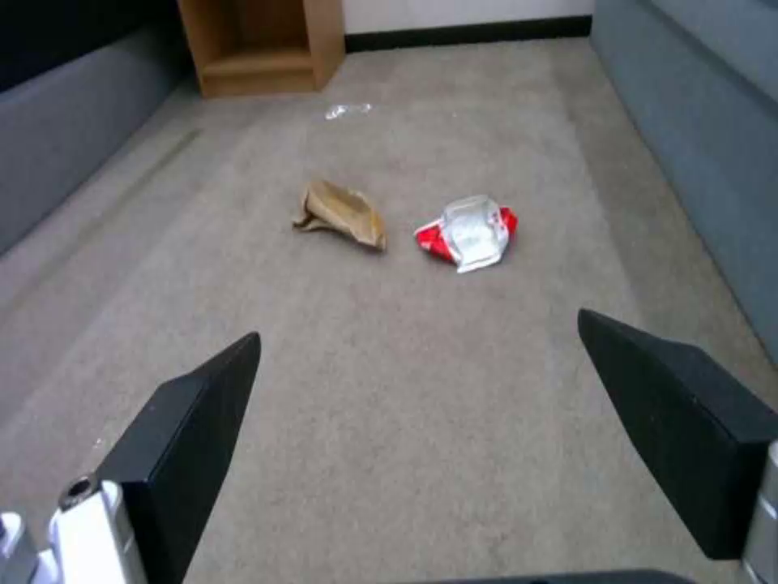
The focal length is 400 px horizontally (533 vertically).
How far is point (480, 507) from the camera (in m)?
0.37
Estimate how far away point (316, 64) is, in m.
1.16
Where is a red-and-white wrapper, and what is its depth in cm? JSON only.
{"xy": [471, 232], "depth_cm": 60.7}
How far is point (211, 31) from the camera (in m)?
1.26
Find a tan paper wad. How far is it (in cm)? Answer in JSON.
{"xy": [341, 215], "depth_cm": 65.5}
